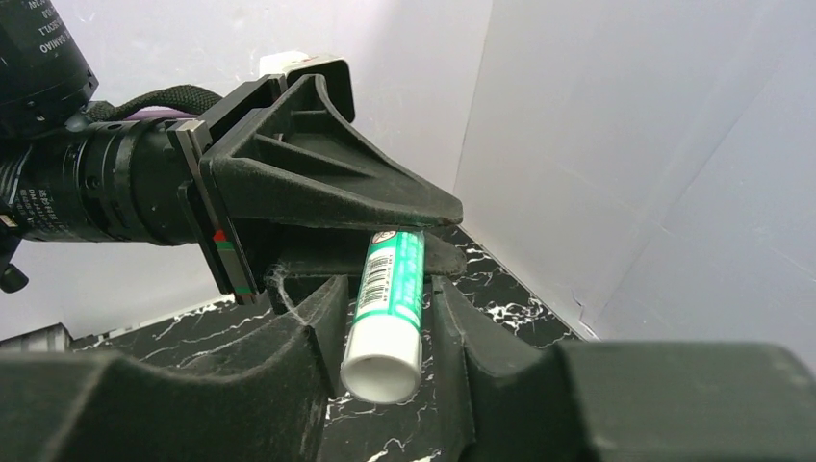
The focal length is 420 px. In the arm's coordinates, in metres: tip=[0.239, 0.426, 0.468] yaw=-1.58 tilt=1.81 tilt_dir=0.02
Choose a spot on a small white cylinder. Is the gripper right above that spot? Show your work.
Small white cylinder: at (381, 370)
Going straight down, the gripper lands at: (386, 284)
Gap right in the image ≈ -0.002 m
Gap up in the image ≈ -0.048 m
Image right, in the arm's axes = (cos(yaw), sin(yaw)) = (cos(-1.58), sin(-1.58)) = (-0.009, -1.000)
Image up, in the arm's axes = (-sin(yaw), cos(yaw)) = (1.000, -0.009)
Move = gap right × image right + gap up × image up = -0.002 × (-0.009, -1.000) + (-0.048) × (1.000, -0.009) = (-0.048, 0.002) m
Goal = tip + move = (0.239, 0.426) + (-0.048, 0.002) = (0.191, 0.428) m
Length of the move = √((-0.048)² + 0.002²) = 0.048 m
Lined up (within 0.02 m)? 0.048 ≥ 0.02, so no
